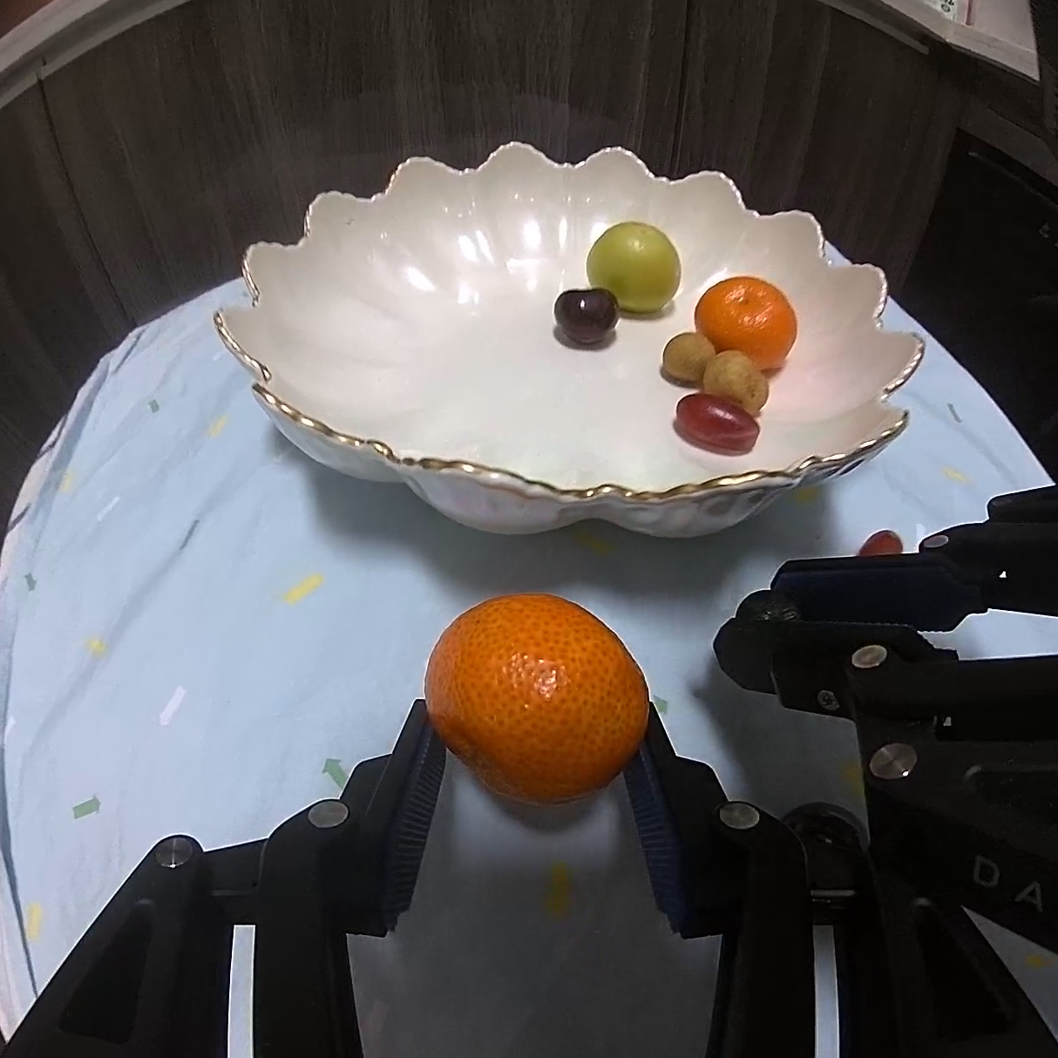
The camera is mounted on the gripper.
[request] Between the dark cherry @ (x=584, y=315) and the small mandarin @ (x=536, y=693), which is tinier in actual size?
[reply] the dark cherry
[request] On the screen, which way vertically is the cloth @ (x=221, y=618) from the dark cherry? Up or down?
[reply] down
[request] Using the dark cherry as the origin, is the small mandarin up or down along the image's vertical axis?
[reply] down
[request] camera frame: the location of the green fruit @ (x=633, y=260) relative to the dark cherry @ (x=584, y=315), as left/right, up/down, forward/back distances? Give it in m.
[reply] right: 0.025 metres, up: 0.035 metres, forward: 0.003 metres
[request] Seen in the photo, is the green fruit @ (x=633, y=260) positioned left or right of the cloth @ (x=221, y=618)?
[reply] right
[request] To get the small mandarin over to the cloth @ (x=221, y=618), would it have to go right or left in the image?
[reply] left
